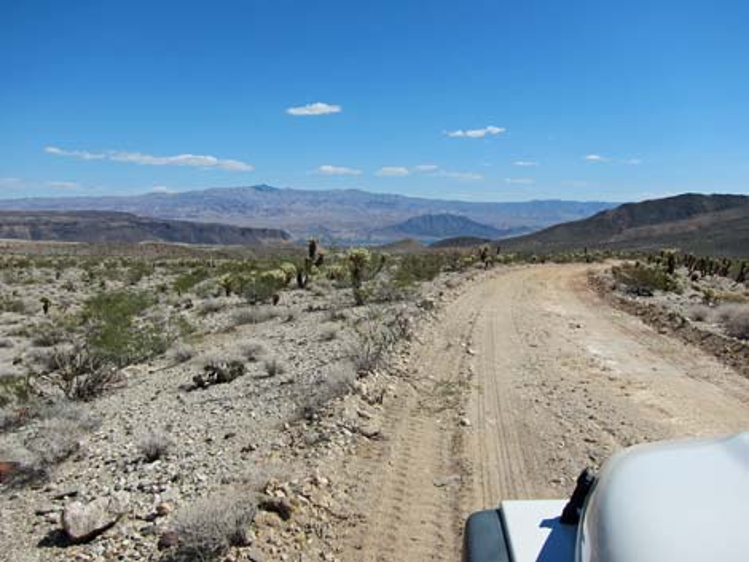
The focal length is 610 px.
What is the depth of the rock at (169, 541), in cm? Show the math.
Endpoints: (157, 540), (178, 540)
Actual size ≈ 16.3 cm
Size in the image = 178 - 157 = 21 px
Depth = focal length * actual size / size in the image = 610 * 16.3 / 21 = 473.5 cm
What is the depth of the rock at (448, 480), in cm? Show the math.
Endpoints: (433, 483), (460, 477)
Actual size ≈ 27.4 cm
Size in the image = sqrt((460 - 433)^2 + (483 - 477)^2) = 28 px
Depth = focal length * actual size / size in the image = 610 * 27.4 / 28 = 596.9 cm
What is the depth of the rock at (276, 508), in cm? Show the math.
Endpoints: (261, 498), (292, 512)
Actual size ≈ 29.9 cm
Size in the image = sqrt((292 - 261)^2 + (512 - 498)^2) = 34 px
Depth = focal length * actual size / size in the image = 610 * 29.9 / 34 = 536.4 cm
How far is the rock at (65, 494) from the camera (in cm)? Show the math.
Endpoints: (52, 497), (79, 492)
Actual size ≈ 28.0 cm
Size in the image = sqrt((79 - 52)^2 + (497 - 492)^2) = 27 px
Depth = focal length * actual size / size in the image = 610 * 28.0 / 27 = 632.6 cm
